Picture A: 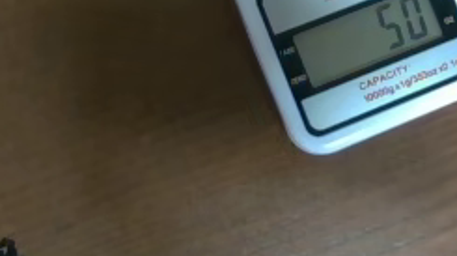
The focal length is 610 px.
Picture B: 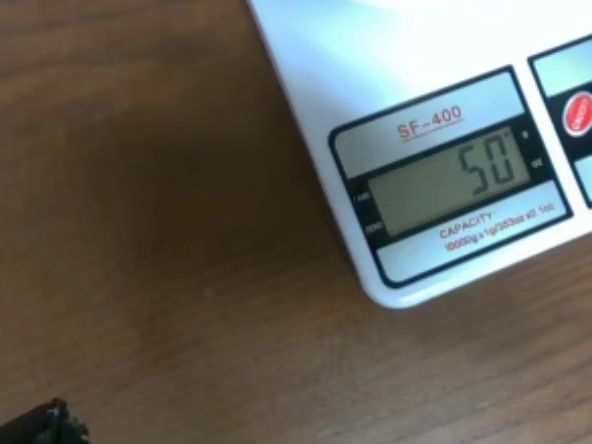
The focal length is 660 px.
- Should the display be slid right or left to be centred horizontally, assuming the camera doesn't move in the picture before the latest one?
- Left
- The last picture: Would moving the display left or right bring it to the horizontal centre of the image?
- Left
